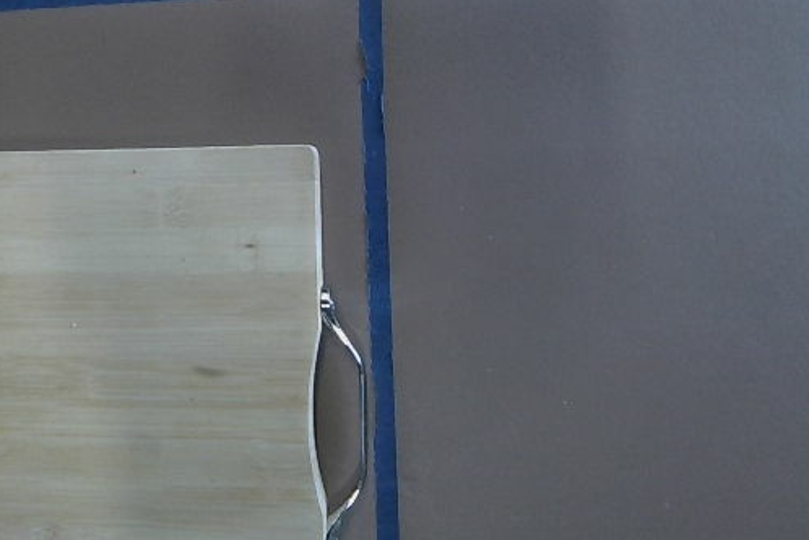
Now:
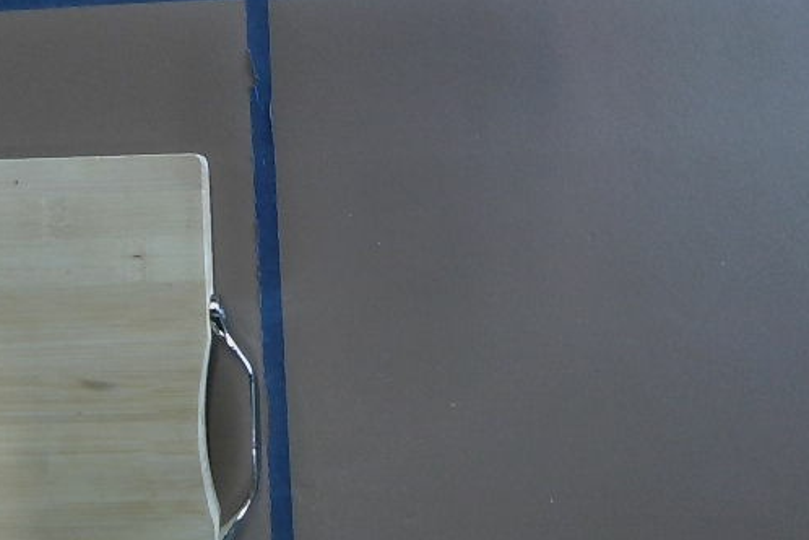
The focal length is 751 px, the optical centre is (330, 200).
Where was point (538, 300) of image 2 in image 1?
[657, 298]
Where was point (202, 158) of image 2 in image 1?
[314, 149]
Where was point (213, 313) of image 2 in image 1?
[324, 303]
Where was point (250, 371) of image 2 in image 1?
[359, 362]
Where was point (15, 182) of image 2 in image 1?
[132, 172]
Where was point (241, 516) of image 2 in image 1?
[348, 506]
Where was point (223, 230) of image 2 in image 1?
[333, 221]
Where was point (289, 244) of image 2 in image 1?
[400, 237]
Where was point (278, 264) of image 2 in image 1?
[388, 256]
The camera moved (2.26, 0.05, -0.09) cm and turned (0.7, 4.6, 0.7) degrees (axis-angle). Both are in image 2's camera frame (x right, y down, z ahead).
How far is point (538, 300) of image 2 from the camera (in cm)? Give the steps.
Same point in image 1: (657, 298)
Lens distortion: small
With the camera's turn undone = (657, 298) rotated by (-0.7, -4.6, -0.7) degrees = (589, 301)
Parallax in x = 589 - 538 = 51 px
Pixels from centre = 589 - 330 = 259 px
Depth = (focal length · move right - pixels from centre · move ahead) / parallax = (751 · 2.26 - 259 · (-0.09)) / 51 = (1697.26 - (-23.31)) / 51 = 1720.57 / 51 = 33.7 cm
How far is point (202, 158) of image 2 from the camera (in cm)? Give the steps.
Same point in image 1: (314, 149)
Lens distortion: small
With the camera's turn undone = (314, 149) rotated by (-0.7, -4.6, -0.7) degrees = (253, 159)
Parallax in x = 253 - 202 = 51 px
Pixels from centre = 253 - 330 = -77 px
Depth = (focal length · move right - pixels from centre · move ahead) / parallax = (751 · 2.26 - (-77) · (-0.09)) / 51 = (1697.26 - 6.93) / 51 = 1690.33 / 51 = 33.1 cm
